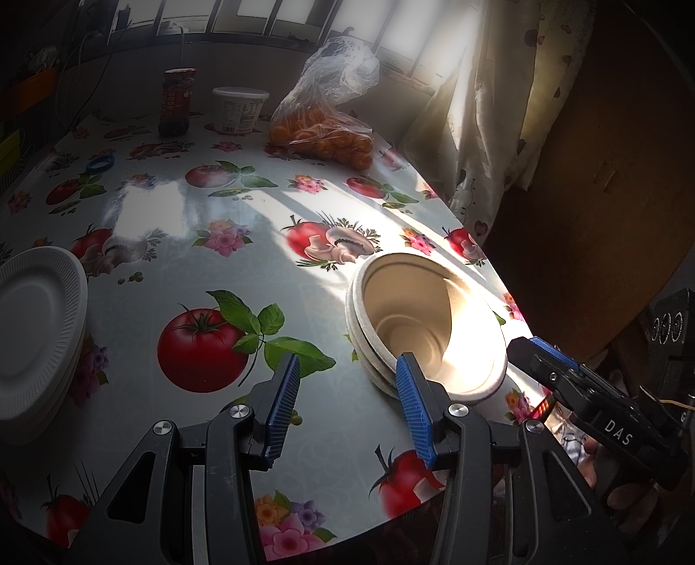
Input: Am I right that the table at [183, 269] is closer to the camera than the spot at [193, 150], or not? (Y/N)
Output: Y.
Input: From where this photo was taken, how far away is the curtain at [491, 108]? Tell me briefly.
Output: The scene depth at the curtain at [491, 108] is 46.4cm.
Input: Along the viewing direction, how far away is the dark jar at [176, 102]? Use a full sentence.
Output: Along the camera's viewing axis, the dark jar at [176, 102] is 31.4cm out.
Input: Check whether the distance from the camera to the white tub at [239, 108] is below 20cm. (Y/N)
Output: N.
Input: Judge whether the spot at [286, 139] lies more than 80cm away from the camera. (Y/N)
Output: N.
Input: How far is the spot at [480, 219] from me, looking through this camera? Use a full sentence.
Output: By my estimate, the spot at [480, 219] is 62.0cm from the camera.
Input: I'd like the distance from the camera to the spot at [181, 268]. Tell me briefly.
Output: Measured from the camera, the spot at [181, 268] is 20.2cm away.
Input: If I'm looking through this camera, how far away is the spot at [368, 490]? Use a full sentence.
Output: Along the camera's viewing axis, the spot at [368, 490] is 13.8cm out.
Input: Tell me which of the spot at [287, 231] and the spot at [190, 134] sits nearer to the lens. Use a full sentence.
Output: Weighing the spot at [287, 231] against the spot at [190, 134] for camera distance, the nearer is the spot at [287, 231].
